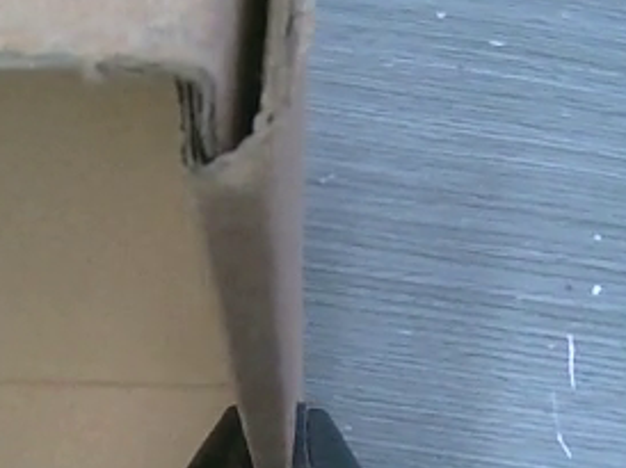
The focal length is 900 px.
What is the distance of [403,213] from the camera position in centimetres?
29.5

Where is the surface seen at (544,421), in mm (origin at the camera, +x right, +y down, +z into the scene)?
(72, 58, 275)

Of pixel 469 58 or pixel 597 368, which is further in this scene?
pixel 469 58

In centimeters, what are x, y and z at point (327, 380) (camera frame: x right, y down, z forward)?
(0.5, 4.6, 27.6)

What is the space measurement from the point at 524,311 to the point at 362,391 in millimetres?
58

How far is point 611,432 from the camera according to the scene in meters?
0.275

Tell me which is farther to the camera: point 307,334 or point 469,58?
point 469,58

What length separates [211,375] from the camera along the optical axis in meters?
0.264

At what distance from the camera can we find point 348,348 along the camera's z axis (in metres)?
0.280

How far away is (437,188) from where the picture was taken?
0.297 meters

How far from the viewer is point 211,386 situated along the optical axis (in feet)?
0.869

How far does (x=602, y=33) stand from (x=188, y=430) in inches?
7.62

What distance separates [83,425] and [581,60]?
0.667 ft

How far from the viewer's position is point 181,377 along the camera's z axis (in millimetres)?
262

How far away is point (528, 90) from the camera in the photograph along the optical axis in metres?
0.309

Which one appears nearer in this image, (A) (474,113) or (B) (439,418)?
(B) (439,418)

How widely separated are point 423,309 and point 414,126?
0.204 feet

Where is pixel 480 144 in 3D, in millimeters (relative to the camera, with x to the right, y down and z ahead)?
(55, -29, 303)

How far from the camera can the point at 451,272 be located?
289mm

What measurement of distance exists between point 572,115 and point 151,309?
155mm

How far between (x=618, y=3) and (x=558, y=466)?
0.528 ft
